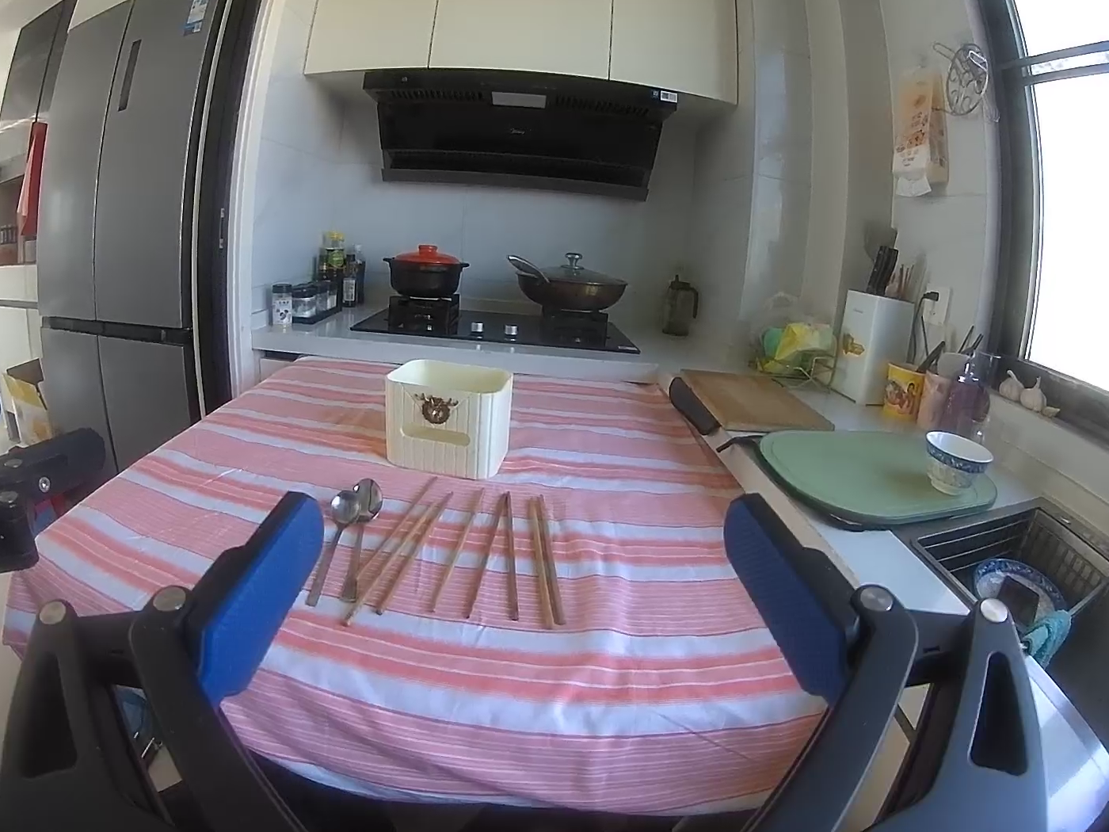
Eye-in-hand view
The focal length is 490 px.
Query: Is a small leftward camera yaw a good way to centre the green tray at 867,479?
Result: no
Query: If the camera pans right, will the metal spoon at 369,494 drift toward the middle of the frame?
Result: no
